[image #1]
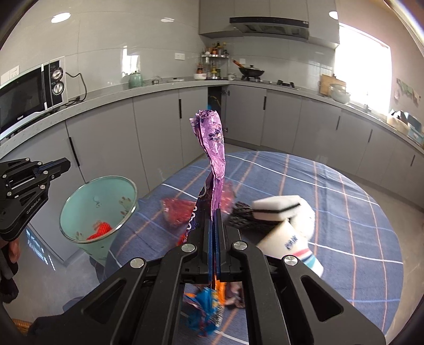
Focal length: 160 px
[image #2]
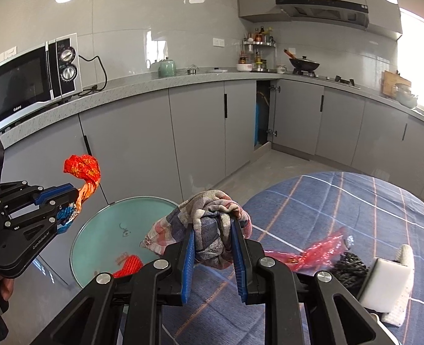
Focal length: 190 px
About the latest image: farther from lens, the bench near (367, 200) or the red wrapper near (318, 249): bench
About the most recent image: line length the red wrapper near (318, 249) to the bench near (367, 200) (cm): 22.8
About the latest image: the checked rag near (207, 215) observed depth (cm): 12.5
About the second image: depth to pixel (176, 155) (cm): 92.7
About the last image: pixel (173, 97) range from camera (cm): 79.3
